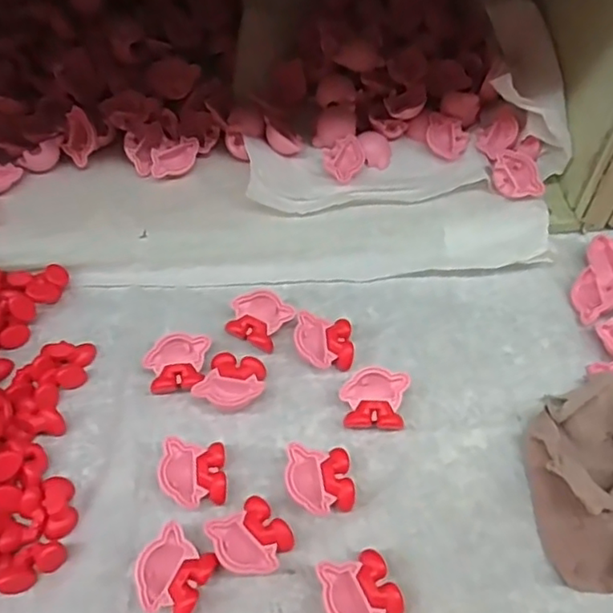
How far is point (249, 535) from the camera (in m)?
0.281
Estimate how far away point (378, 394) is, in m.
0.322
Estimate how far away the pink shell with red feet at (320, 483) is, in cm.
30.5
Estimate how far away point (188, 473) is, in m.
0.300
